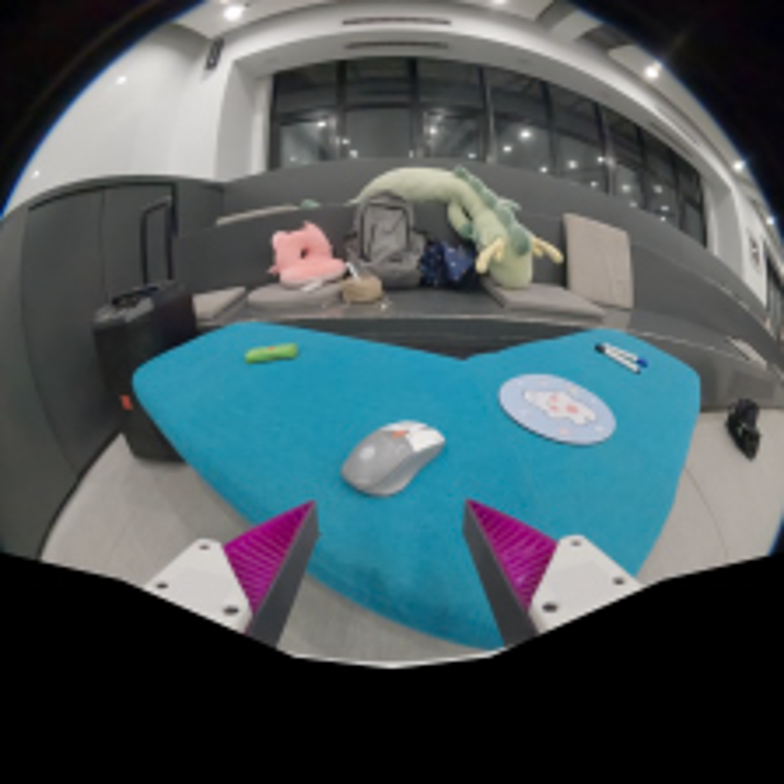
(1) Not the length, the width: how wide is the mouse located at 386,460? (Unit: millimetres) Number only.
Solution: 59
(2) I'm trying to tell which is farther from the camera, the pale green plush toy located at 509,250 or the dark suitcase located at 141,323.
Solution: pale green plush toy
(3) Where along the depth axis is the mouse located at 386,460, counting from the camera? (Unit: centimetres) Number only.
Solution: 30.4
